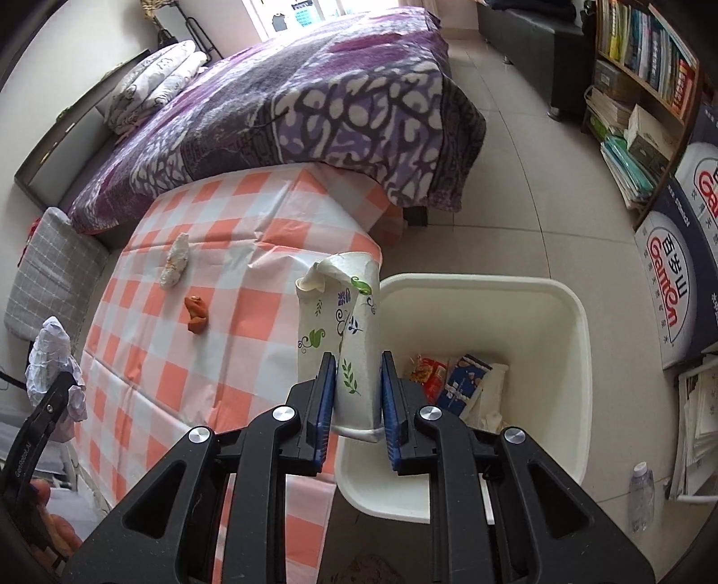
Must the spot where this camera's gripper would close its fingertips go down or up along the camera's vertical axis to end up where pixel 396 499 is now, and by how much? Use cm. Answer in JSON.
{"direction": "down", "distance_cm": 14.8}

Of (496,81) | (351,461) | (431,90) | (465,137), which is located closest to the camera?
(351,461)

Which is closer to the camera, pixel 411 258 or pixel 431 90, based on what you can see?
pixel 431 90

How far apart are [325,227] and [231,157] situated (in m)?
0.297

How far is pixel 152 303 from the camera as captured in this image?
13.98 inches

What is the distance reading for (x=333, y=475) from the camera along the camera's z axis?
0.658 ft

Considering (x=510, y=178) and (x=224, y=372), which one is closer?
(x=224, y=372)

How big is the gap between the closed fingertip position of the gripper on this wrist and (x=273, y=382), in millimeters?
152

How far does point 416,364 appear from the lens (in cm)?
44.5

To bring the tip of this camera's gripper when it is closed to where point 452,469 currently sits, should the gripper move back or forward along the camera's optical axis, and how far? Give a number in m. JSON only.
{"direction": "back", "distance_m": 0.076}

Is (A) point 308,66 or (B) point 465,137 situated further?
(A) point 308,66

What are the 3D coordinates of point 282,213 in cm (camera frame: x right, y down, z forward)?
(-10.4, -10.9, 35.6)

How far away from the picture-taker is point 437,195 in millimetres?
431

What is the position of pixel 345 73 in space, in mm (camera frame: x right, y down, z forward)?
(-23, -359, 348)

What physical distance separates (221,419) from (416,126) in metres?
0.448

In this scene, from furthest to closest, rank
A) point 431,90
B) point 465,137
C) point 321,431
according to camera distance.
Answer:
point 465,137 > point 431,90 > point 321,431

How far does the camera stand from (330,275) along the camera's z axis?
13.5 cm

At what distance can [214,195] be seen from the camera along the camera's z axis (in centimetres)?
42.3

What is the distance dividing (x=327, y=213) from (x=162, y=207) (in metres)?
0.434

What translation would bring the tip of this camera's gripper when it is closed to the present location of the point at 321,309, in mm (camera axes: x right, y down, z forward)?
(-21, -28, 16)

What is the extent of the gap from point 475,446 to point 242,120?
0.555 meters

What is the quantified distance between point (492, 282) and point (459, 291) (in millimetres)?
34

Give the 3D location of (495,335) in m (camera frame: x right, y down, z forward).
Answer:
(0.181, 0.055, 0.335)

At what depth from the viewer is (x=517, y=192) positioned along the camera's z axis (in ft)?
1.948

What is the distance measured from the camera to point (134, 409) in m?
0.279

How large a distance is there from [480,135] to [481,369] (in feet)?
1.213

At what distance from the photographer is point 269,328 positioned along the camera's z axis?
10.88 inches
